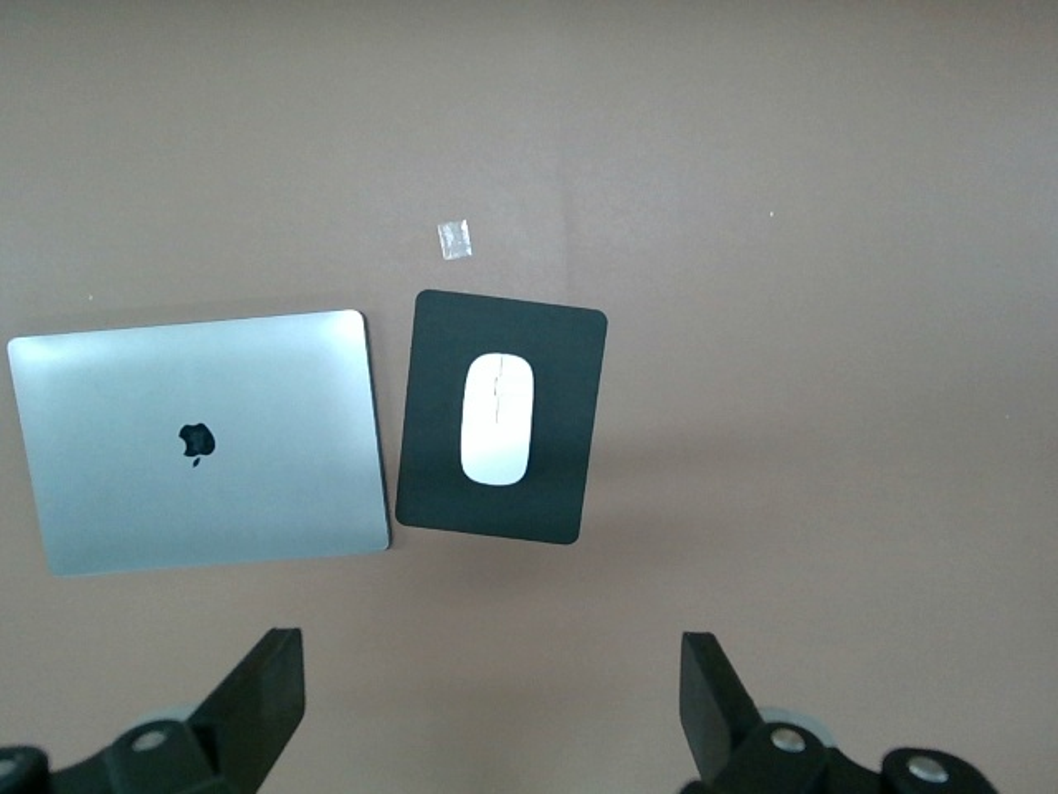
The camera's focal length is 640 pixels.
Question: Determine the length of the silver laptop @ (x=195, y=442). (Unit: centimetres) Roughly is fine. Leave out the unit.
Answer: 30

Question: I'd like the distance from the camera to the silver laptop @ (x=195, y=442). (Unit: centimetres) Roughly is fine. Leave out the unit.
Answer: 55

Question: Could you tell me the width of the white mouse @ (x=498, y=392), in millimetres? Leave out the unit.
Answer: 58

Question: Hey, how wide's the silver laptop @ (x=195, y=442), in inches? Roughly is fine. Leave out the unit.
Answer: 8

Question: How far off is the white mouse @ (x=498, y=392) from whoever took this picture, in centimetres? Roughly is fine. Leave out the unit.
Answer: 55

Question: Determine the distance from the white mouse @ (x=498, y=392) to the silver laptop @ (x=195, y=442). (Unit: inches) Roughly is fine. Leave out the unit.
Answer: 10

